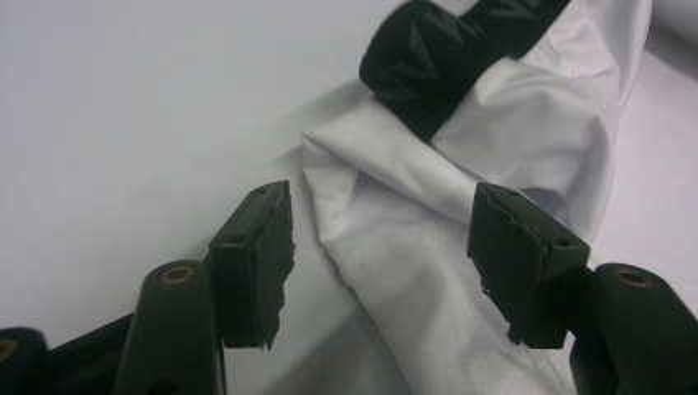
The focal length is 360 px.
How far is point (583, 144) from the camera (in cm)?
10.0
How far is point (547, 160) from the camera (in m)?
0.104
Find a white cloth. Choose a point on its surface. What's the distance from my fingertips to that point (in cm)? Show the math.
Where the fingertips would meet: at (379, 221), depth ≈ 11.4 cm
White cloth: at (524, 139), depth ≈ 10.3 cm
Ahead = object depth − fingertip depth = 10.3 − 11.4 = -1.1 cm
Right of the fingertips ≈ 4.1 cm
Down from the fingertips ≈ -2.5 cm
Total distance = √(ahead² + right² + down²) = √((-1.1)² + 4.1² + (-2.5)²) = 4.9 cm
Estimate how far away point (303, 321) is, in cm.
11.5
